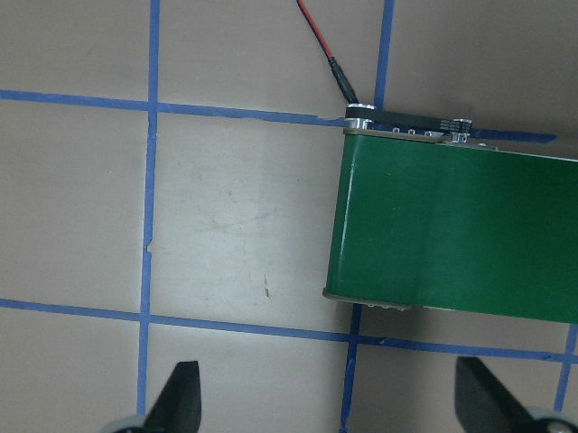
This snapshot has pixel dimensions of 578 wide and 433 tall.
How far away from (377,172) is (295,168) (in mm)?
104

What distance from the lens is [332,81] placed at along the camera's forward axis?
43.5cm

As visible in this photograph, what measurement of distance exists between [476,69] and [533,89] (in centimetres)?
6.2

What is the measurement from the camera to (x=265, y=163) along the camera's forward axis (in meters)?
0.451

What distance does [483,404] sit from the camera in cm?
12.3

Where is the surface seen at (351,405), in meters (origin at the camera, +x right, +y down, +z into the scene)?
(0.070, 0.218, 0.487)

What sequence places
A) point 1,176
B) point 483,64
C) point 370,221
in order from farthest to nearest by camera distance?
point 1,176, point 483,64, point 370,221

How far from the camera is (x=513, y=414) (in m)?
0.110

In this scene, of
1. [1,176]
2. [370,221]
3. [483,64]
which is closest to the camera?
[370,221]

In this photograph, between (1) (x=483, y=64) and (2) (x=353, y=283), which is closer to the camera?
(2) (x=353, y=283)

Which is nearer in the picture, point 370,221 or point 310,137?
point 370,221

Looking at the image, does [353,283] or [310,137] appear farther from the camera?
[310,137]

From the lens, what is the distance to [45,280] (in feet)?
1.579

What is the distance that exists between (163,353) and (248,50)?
352 mm

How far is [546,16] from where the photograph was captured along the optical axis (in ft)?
1.372

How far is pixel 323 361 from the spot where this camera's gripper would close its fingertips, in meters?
0.339

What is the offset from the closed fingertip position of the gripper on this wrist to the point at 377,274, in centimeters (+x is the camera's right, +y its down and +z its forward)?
(6.8, -0.5, 22.8)

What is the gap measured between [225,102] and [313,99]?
93mm

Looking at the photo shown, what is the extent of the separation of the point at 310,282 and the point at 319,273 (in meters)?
0.015

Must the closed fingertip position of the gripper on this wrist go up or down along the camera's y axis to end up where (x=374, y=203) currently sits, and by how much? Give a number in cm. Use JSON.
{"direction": "up", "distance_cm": 7.1}

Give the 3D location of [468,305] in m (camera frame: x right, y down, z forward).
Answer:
(0.164, 0.081, 0.388)

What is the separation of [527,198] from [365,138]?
0.156 meters

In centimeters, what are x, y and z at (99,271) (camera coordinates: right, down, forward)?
(-21.8, 6.1, 47.7)

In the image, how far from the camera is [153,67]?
440 mm

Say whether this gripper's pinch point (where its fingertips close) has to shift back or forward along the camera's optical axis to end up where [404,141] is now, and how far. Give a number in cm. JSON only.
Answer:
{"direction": "forward", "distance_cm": 21.1}

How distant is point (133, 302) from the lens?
1.578ft

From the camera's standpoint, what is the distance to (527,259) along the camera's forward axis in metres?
0.383
